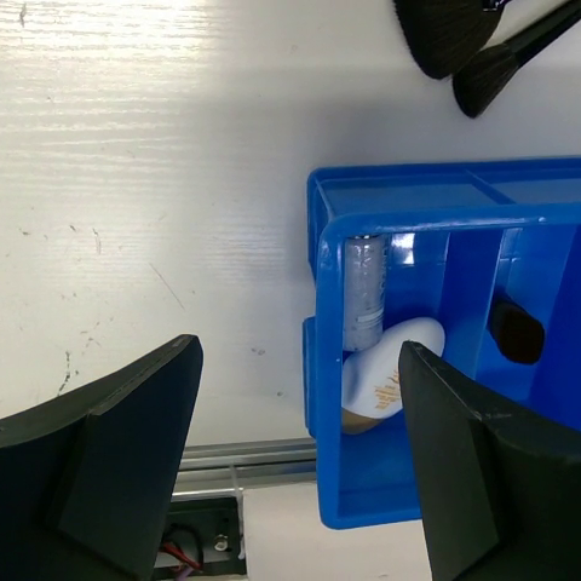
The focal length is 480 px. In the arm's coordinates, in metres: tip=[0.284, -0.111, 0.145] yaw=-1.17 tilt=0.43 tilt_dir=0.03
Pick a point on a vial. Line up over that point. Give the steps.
Vial: at (362, 289)
Going straight down, the gripper lands at: (268, 215)
Error right in the image ≈ 0.046 m
Error up in the image ≈ -0.032 m
Image right, in the arm's axes = (cos(yaw), sin(yaw)) = (cos(-1.17), sin(-1.17)) = (0.390, -0.921)
Image up, in the arm's axes = (-sin(yaw), cos(yaw)) = (0.921, 0.390)
Move = error right × image right + error up × image up = 0.046 × (0.390, -0.921) + (-0.032) × (0.921, 0.390) = (-0.012, -0.055) m
Target = tip + move = (0.284, -0.111) + (-0.012, -0.055) = (0.272, -0.166) m
Length of the move = √((-0.012)² + (-0.055)²) = 0.056 m
Lined up before moving (within 0.02 m)? 0.056 ≥ 0.02, so no
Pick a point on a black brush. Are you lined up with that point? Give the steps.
Black brush: at (446, 30)
Going straight down, the gripper lands at: (268, 215)
Error right in the image ≈ 0.089 m
Error up in the image ≈ 0.092 m
Image right, in the arm's axes = (cos(yaw), sin(yaw)) = (cos(-1.17), sin(-1.17)) = (0.390, -0.921)
Image up, in the arm's axes = (-sin(yaw), cos(yaw)) = (0.921, 0.390)
Move = error right × image right + error up × image up = 0.089 × (0.390, -0.921) + 0.092 × (0.921, 0.390) = (0.119, -0.046) m
Target = tip + move = (0.284, -0.111) + (0.119, -0.046) = (0.403, -0.157) m
Length of the move = √(0.119² + (-0.046)²) = 0.128 m
Lined up (within 0.02 m)? 0.128 ≥ 0.02, so no
